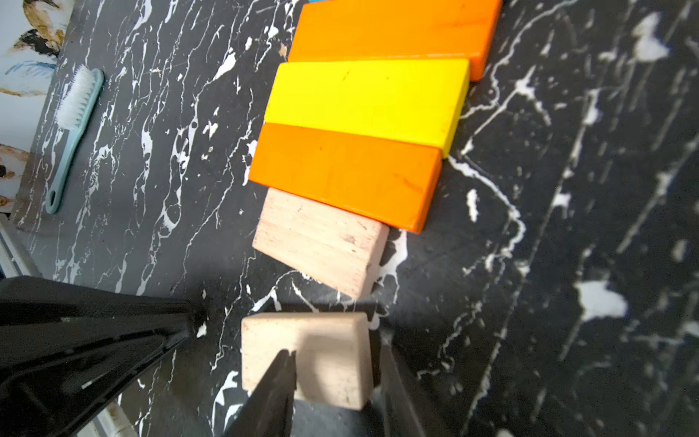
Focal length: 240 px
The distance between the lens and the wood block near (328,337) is 0.09 m.
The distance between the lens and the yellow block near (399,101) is 0.09 m.
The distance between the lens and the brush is 0.26 m.
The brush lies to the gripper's left.
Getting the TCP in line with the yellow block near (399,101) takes 0.02 m to the right and 0.08 m up.
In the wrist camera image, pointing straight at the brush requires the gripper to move up.
